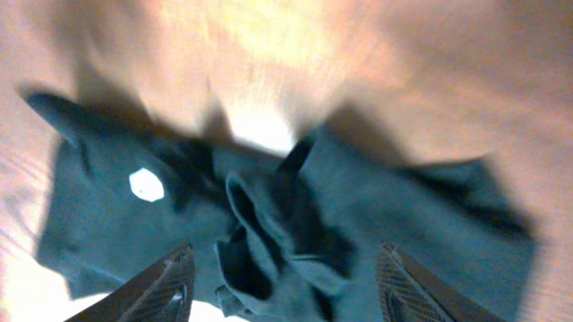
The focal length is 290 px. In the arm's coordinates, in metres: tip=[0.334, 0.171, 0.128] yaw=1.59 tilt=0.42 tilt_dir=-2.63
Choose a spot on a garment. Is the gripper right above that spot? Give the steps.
Garment: pixel (285, 220)
Where the gripper would land: (319, 198)
Error right in the picture ≈ -0.020 m
Error up in the picture ≈ -0.012 m
Picture right, in the arm's axes = (cos(yaw), sin(yaw)) = (cos(1.59), sin(1.59)) = (-0.019, 1.000)
Picture up, in the arm's axes = (-sin(yaw), cos(yaw)) = (-1.000, -0.019)
Move = error right × picture right + error up × picture up = -0.020 × (-0.019, 1.000) + (-0.012) × (-1.000, -0.019) = (0.012, -0.020) m
Goal = tip + move = (0.334, 0.171) + (0.012, -0.020) = (0.346, 0.151) m
Distance to move = √(0.012² + (-0.020)²) = 0.023 m
Lined up (within 0.02 m)? 0.023 ≥ 0.02, so no
